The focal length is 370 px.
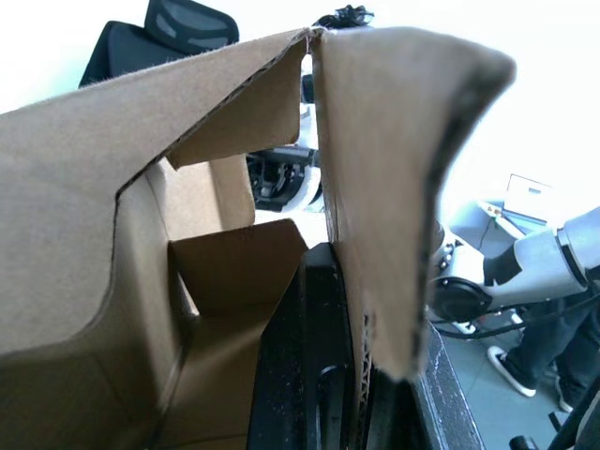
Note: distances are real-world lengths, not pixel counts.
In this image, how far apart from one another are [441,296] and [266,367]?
342 millimetres

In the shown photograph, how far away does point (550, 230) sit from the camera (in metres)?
0.34

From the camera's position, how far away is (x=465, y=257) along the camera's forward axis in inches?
14.77

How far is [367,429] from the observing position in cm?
6.1

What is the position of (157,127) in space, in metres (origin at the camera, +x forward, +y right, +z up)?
(0.055, -0.021, 0.015)

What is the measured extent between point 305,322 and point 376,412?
0.02 meters

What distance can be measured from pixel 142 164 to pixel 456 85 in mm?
44

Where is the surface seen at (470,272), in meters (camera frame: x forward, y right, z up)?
(0.363, 0.165, -0.047)

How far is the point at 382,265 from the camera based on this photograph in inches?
2.24

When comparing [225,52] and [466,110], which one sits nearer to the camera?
[466,110]

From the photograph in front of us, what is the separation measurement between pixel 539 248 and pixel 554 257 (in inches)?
0.54

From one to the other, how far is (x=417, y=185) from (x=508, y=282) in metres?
0.35

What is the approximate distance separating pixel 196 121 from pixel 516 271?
1.182ft

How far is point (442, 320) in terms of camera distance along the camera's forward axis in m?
0.38

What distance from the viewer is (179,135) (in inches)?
2.17

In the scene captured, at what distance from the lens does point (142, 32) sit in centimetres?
85.8

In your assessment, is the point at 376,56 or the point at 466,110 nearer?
the point at 466,110

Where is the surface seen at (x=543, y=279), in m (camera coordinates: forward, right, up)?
(0.325, 0.213, -0.049)

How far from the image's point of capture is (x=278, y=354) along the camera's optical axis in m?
0.06

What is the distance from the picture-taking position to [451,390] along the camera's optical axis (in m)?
0.06

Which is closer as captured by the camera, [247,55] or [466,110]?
[466,110]
